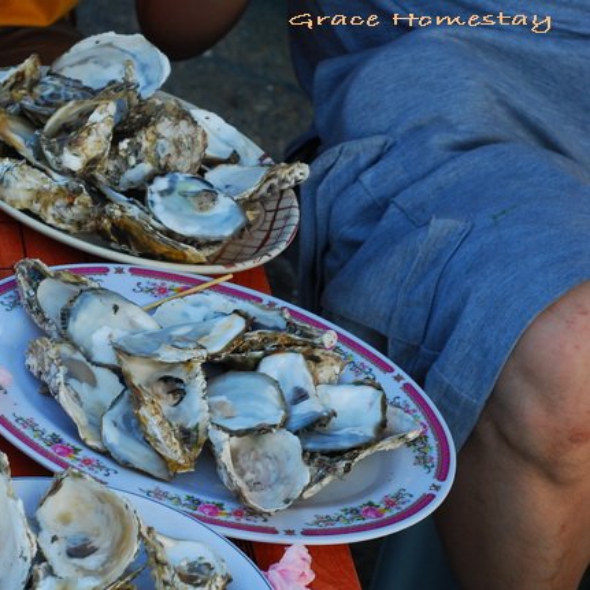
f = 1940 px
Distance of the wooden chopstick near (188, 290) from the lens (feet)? 4.4 feet.
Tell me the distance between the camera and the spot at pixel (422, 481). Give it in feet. 3.9 feet.
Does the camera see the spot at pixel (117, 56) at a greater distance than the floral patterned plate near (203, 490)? Yep.
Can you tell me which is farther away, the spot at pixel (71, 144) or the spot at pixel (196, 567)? The spot at pixel (71, 144).
